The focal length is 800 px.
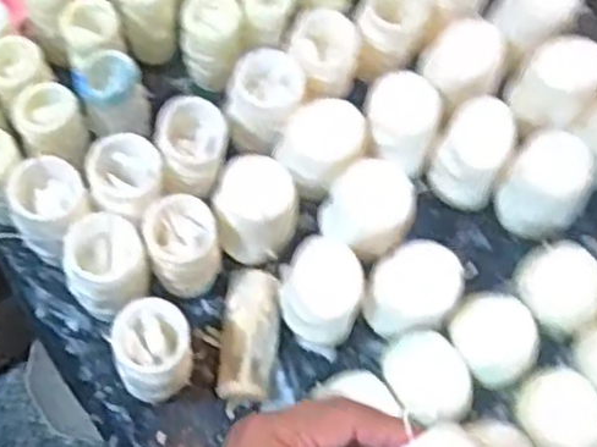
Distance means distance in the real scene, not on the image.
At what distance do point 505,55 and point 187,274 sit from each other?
357 mm

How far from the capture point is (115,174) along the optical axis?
0.668m

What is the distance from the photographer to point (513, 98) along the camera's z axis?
2.486 ft

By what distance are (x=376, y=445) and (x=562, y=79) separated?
0.474m

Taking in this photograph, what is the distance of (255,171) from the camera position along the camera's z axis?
0.676 m

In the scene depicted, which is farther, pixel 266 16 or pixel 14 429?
pixel 14 429

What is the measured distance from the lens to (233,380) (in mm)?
683

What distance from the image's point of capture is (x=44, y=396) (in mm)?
1285

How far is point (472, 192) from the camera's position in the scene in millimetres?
737

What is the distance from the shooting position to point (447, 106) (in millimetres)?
723

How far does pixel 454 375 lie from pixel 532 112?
0.860 feet

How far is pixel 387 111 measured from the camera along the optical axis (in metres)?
0.714

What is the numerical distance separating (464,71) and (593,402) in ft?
1.024

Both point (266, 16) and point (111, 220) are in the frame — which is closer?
point (111, 220)

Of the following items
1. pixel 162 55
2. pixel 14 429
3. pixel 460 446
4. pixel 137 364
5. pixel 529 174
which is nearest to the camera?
pixel 460 446

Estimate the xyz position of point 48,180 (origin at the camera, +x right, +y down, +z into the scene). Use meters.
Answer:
(-0.206, -0.036, 0.654)

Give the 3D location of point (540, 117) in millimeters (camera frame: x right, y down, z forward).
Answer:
(227, -99, 754)

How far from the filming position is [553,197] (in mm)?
717

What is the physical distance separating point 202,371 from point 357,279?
6.61 inches

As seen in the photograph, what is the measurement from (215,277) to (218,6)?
249 millimetres

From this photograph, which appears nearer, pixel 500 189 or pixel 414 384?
pixel 414 384

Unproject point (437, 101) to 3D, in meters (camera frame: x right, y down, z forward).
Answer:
(0.124, -0.108, 0.714)

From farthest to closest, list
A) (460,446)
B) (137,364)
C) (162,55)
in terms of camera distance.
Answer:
(162,55) > (137,364) > (460,446)
